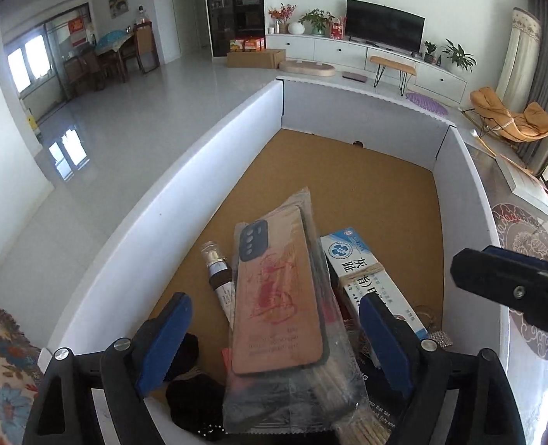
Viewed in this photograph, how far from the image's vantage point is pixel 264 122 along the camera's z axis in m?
0.328

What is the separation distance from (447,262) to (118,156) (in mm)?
1963

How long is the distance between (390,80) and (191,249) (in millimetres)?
2775

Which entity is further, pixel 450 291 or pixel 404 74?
pixel 404 74

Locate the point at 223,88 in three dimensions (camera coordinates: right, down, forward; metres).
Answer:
(-0.494, -1.308, 2.017)

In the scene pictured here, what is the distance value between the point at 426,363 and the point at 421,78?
2.929 m

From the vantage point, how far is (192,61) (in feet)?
9.514

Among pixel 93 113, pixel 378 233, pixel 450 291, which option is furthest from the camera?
pixel 93 113

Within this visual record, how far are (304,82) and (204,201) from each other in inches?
9.28

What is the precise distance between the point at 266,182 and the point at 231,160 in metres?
0.056

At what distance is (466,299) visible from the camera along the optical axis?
154 millimetres

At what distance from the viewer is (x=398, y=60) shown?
6.109 feet

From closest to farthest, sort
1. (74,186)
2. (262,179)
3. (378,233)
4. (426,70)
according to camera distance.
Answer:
(378,233) → (262,179) → (74,186) → (426,70)

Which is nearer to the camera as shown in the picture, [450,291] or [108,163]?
[450,291]

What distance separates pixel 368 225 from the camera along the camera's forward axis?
10.38 inches

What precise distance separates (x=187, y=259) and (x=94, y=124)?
290.5cm

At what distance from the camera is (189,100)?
191.3 centimetres

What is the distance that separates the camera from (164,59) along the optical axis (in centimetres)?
298.4

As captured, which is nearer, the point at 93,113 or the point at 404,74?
the point at 404,74

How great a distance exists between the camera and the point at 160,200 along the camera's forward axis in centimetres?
18.2

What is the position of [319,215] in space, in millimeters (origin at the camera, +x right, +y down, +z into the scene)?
(54, -9, 275)

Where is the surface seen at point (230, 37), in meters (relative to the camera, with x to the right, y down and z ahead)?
(-0.560, -2.425, 2.374)

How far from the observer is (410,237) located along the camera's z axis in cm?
25.0
